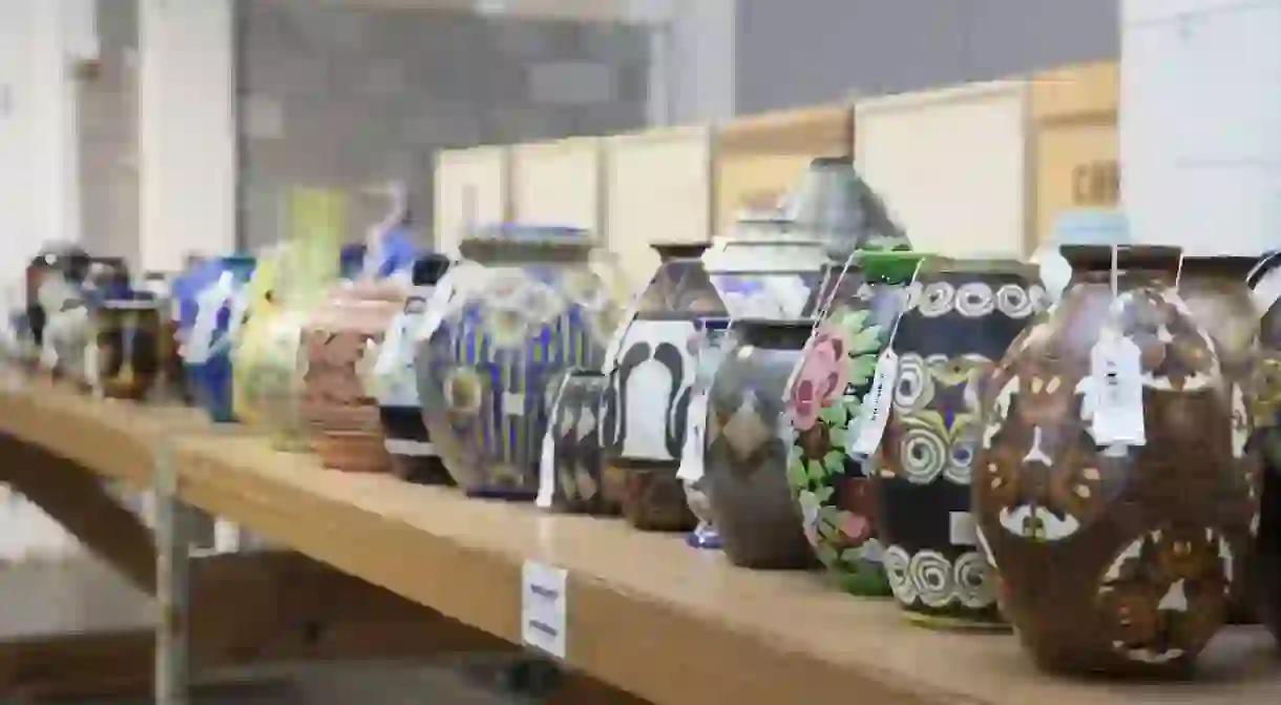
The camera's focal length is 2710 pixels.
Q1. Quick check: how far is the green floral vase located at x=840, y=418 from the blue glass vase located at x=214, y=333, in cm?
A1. It comes to 167 cm.

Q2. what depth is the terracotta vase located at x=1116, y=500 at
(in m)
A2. Around 1.75 m.

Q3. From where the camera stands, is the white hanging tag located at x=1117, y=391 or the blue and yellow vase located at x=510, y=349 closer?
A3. The white hanging tag sits closer.

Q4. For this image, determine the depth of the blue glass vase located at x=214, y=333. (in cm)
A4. Its depth is about 357 cm.

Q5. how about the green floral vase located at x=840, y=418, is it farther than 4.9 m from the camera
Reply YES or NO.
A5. NO

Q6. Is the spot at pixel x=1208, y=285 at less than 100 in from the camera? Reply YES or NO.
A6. YES

